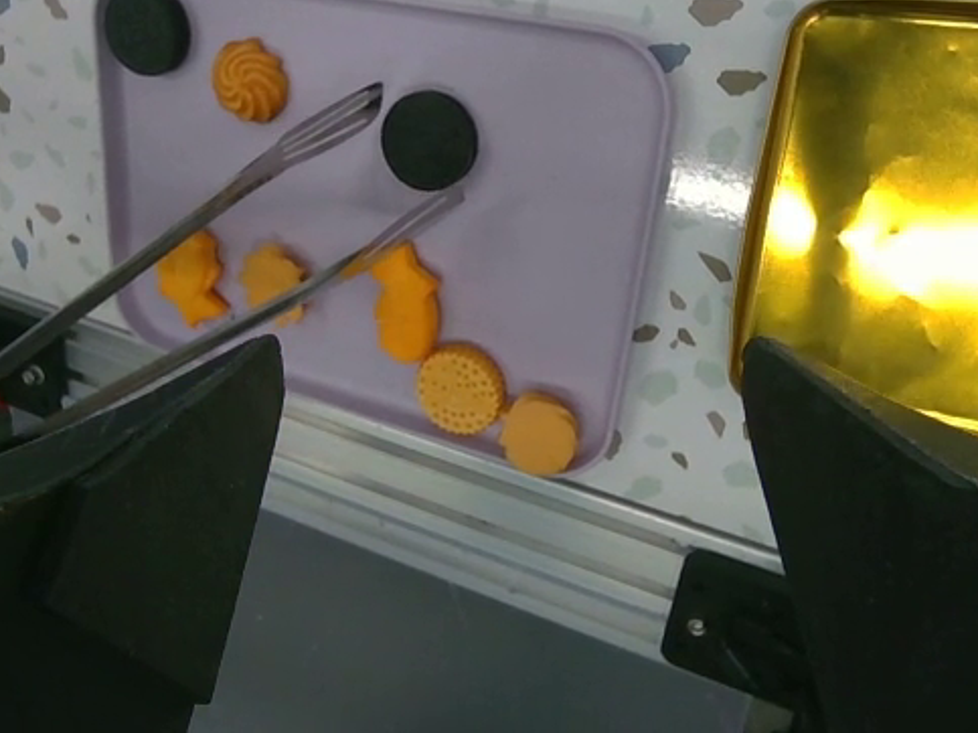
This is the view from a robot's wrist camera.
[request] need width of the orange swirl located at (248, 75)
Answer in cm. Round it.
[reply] ~4 centimeters
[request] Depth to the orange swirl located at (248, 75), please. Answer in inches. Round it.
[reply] ~15 inches
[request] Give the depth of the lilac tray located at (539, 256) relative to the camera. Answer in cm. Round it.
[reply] ~38 centimeters
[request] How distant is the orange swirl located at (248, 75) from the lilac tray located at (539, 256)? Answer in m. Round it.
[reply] ~0.17 meters
